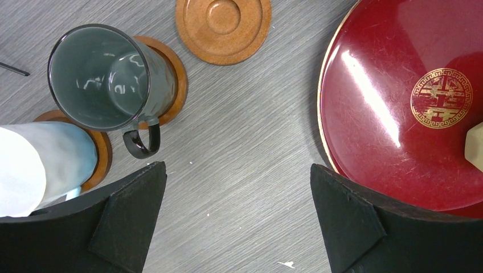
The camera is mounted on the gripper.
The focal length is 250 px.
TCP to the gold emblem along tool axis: 13.9 cm.
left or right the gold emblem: Right.
